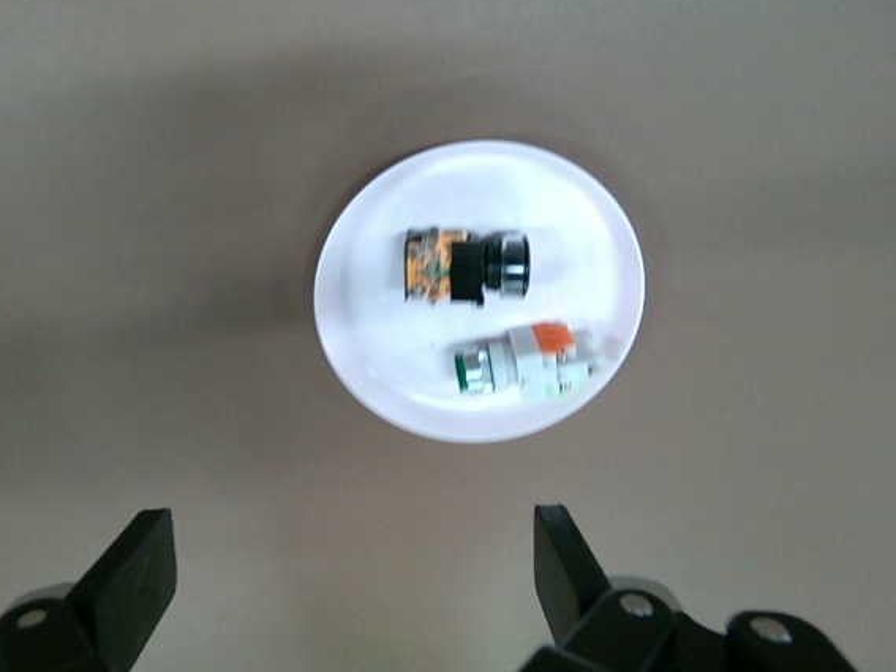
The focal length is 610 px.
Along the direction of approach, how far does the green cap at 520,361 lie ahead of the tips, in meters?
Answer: 0.177
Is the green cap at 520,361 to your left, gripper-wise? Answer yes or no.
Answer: no
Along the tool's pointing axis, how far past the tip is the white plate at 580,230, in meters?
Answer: 0.188
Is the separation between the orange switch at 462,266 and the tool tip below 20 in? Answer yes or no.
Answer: yes
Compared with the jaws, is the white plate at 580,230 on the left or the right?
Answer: right
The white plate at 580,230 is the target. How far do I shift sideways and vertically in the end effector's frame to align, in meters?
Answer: right 0.117 and up 0.075
